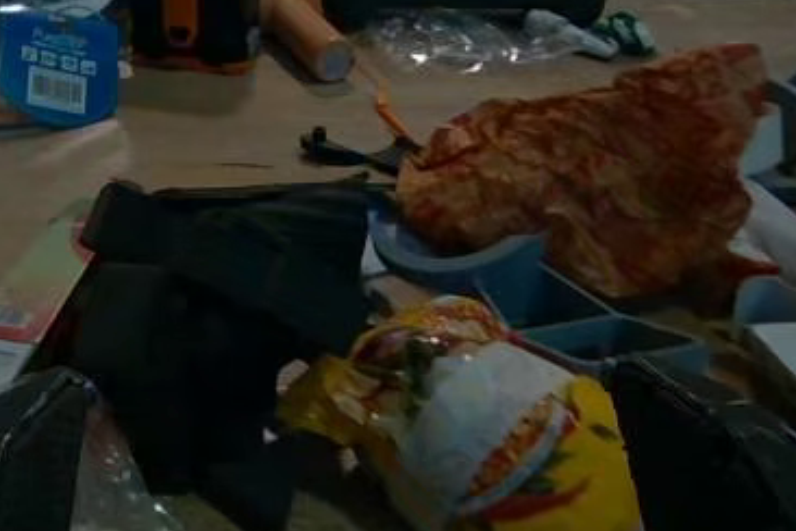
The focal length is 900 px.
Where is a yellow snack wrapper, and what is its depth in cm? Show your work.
Pixel: (496, 449)
Edge pixels: (418, 528), (595, 384)
Size in pixels = √((595 - 418)² + (528 - 384)²) = 228 px
True size ≈ 6.4 cm
Depth = focal length · true size / size in pixels = 900 · 6.4 / 228 = 25.3 cm
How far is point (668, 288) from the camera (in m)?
0.358
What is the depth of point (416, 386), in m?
0.264
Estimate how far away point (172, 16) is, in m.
0.570
